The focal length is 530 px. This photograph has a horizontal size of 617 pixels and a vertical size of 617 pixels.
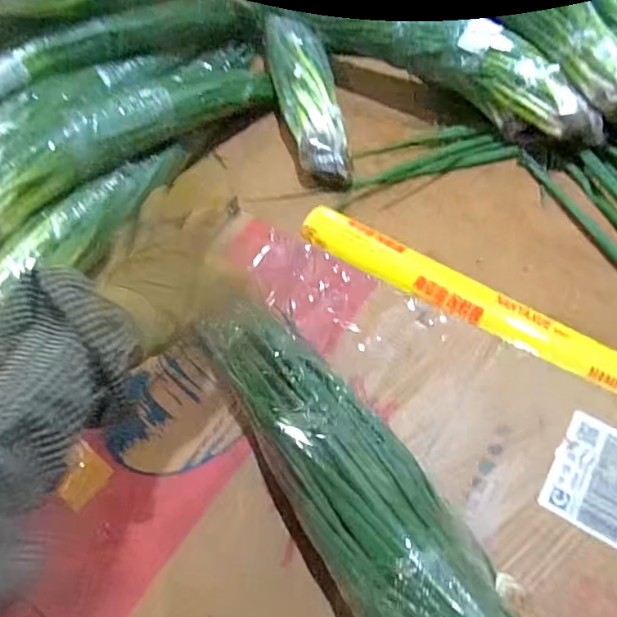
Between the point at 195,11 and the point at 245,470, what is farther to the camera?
the point at 195,11

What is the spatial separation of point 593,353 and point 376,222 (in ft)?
1.278

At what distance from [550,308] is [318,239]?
0.351 metres

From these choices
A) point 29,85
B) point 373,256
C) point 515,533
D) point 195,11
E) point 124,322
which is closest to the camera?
point 124,322

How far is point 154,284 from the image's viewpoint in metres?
0.396

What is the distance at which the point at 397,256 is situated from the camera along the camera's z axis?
741mm

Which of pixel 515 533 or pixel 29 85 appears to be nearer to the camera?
pixel 515 533

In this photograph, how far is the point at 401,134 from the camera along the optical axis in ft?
3.243

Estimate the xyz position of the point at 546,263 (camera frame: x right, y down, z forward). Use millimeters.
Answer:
(366, -69, 813)

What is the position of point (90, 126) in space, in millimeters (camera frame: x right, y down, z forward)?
(-330, -276, 802)

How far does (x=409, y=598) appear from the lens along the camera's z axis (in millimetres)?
349

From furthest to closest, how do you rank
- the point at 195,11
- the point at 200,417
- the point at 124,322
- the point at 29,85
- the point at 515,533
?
the point at 195,11
the point at 29,85
the point at 200,417
the point at 515,533
the point at 124,322

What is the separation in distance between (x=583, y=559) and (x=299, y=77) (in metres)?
0.857

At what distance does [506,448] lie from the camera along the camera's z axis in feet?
1.633

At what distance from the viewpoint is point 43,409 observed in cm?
29.3

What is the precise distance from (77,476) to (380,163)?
2.328 ft

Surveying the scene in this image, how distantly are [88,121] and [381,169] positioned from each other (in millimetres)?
483

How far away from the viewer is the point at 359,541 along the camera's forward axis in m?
0.377

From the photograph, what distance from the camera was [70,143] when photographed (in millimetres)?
786

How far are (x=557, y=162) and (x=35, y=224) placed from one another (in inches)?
33.79

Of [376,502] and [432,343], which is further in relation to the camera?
[432,343]

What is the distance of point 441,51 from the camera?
95.6 centimetres

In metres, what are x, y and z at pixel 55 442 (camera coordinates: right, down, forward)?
(-0.144, 0.076, 0.299)
